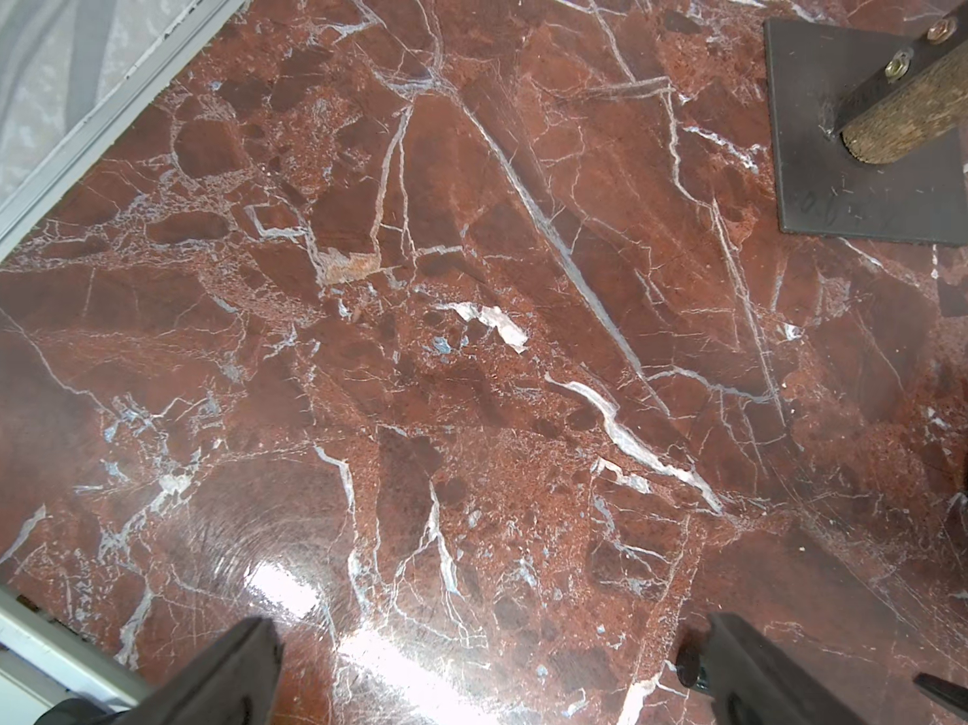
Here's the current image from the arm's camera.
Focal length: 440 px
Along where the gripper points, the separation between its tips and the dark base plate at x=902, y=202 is 25 cm.
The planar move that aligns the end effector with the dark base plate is 28 cm right and 6 cm up.
